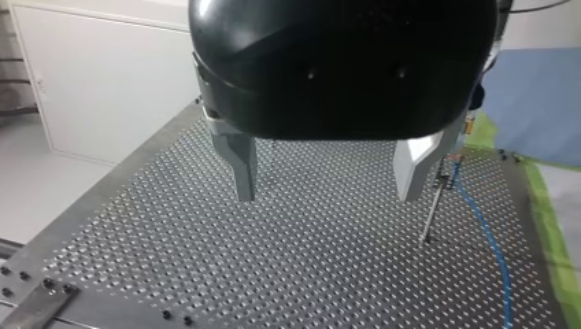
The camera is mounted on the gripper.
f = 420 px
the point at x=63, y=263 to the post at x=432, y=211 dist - 0.57 m
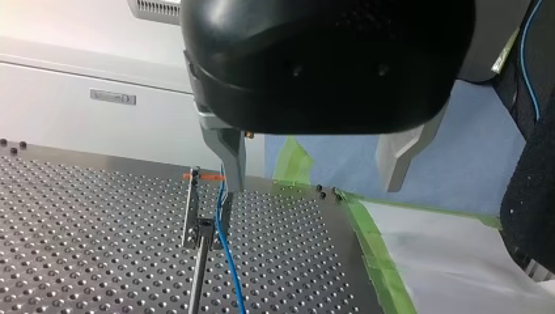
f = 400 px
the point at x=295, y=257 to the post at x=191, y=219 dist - 0.24 m
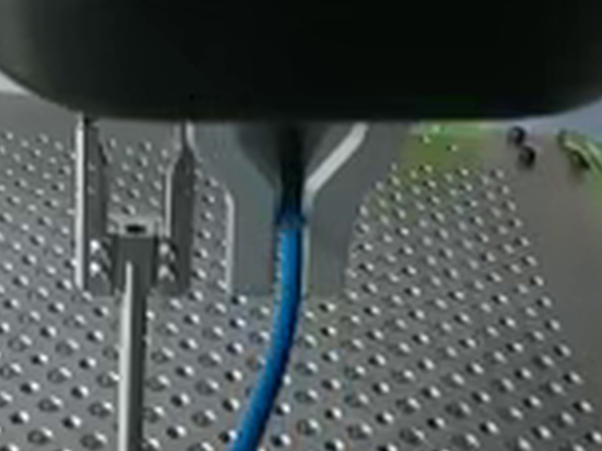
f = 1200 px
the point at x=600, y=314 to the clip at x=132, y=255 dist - 0.29 m
